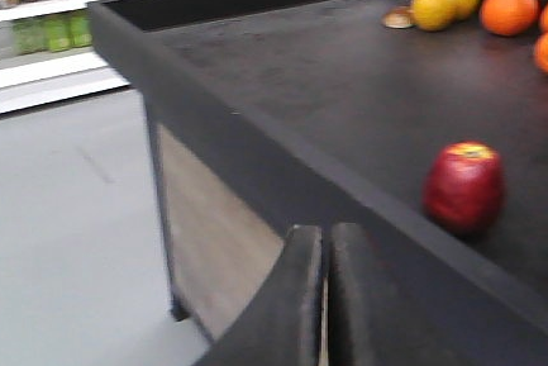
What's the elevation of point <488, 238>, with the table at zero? 0.0 inches
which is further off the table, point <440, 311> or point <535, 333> point <535, 333>
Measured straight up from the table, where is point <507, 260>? 0.0 inches
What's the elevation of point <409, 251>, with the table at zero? 2.4 inches
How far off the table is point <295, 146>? 2.7 inches
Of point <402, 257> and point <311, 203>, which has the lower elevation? point <311, 203>
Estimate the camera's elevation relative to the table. 13.8 inches
